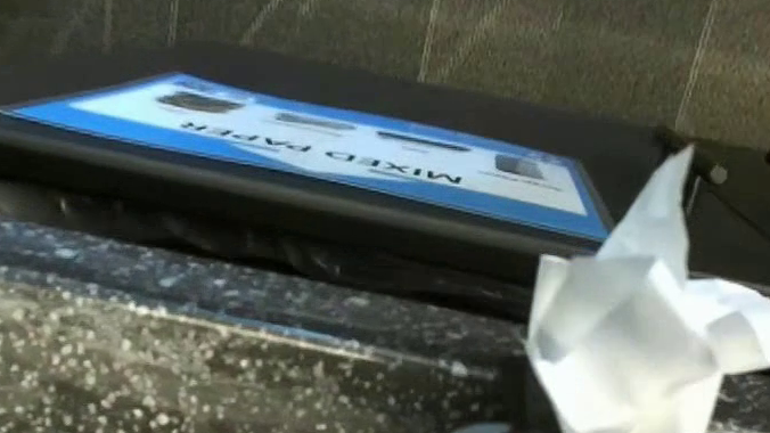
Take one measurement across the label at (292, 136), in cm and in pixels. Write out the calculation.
True span ≈ 28.4 cm
Edges: (86, 93), (593, 200)
Span in pixels = √((593 - 86)² + (200 - 93)²) = 518 px
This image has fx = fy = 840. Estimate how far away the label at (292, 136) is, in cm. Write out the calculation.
Depth = focal length × true span / span in pixels = 840 × 28.4 / 518 = 46.1 cm
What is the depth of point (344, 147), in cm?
45.4
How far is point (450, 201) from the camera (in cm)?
38.5
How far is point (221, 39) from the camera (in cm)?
100.2
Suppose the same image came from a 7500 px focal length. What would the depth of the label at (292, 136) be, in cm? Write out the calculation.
Depth = focal length × true span / span in pixels = 7500 × 28.4 / 518 = 411.2 cm
